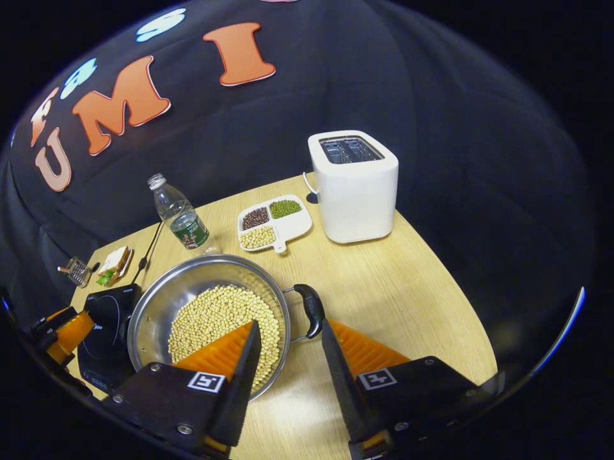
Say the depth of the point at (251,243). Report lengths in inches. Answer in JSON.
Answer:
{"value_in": 15.1}
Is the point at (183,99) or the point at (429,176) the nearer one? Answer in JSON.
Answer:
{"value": "point at (183,99)"}
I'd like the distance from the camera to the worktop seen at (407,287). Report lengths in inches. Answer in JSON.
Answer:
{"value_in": 10.9}
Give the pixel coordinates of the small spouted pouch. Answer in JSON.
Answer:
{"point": null}
